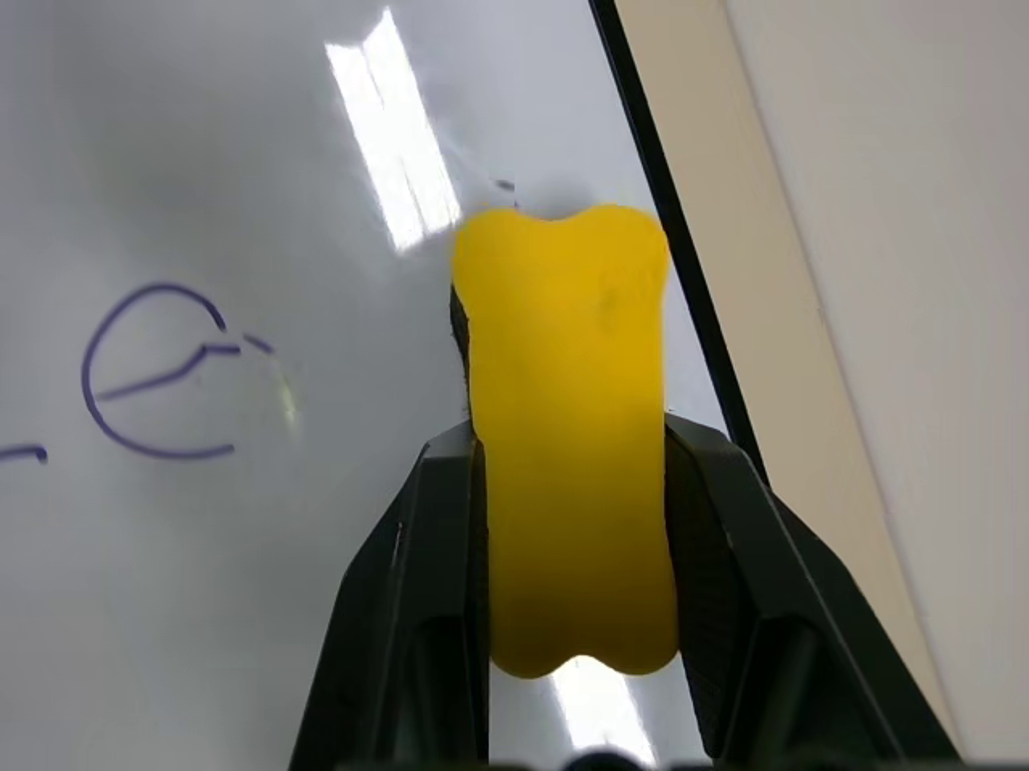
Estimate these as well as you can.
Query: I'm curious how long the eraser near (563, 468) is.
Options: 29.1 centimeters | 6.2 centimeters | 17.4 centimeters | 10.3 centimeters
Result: 6.2 centimeters
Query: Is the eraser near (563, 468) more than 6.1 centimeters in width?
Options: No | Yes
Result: No
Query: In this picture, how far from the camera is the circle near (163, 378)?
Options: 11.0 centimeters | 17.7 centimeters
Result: 11.0 centimeters
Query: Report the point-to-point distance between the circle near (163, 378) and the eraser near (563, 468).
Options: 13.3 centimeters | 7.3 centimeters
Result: 7.3 centimeters
